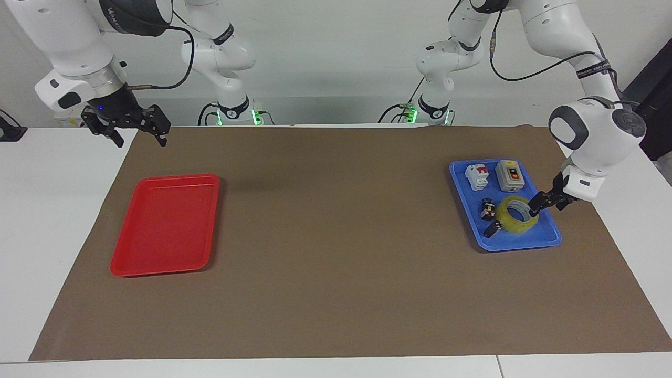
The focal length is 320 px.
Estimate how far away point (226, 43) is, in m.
1.050
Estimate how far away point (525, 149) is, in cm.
119.8
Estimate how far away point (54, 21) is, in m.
0.445
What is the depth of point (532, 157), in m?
1.179
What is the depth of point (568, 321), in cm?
84.4
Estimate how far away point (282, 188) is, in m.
1.074
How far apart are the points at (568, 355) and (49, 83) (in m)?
1.220
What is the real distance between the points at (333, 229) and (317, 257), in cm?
10.4
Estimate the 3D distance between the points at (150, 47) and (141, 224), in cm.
107.3
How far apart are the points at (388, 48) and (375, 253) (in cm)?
117.5
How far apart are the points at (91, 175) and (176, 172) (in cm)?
28.0
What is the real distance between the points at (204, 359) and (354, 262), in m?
0.445
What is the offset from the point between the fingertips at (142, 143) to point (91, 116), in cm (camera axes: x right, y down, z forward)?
-5.1, -4.1, -8.3
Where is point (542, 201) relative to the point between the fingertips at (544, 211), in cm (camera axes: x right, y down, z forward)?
-6.4, -3.4, -8.9
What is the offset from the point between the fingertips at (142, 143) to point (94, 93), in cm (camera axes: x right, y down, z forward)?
2.5, -5.9, -17.6
